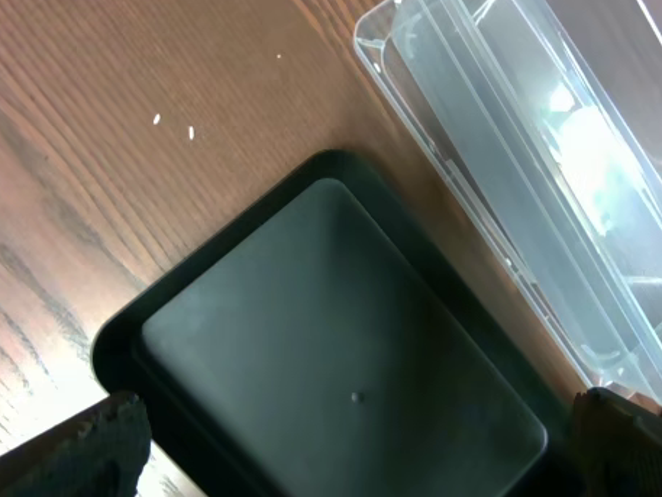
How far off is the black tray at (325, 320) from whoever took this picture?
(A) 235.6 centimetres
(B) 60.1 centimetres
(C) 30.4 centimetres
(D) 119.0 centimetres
C

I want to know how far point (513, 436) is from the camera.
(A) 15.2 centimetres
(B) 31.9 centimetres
B

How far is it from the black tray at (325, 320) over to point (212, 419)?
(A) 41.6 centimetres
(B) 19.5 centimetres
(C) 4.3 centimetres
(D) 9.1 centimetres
D

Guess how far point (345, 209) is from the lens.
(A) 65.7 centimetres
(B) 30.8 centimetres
B

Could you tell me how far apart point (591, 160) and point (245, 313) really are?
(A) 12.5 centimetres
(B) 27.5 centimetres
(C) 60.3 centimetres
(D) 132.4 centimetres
B

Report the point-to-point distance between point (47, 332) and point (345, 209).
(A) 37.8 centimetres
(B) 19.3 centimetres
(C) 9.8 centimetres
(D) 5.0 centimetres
B

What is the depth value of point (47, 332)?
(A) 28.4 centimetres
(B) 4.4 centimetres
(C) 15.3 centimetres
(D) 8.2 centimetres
A

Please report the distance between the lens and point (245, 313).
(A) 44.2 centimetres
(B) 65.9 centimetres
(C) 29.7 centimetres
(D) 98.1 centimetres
C

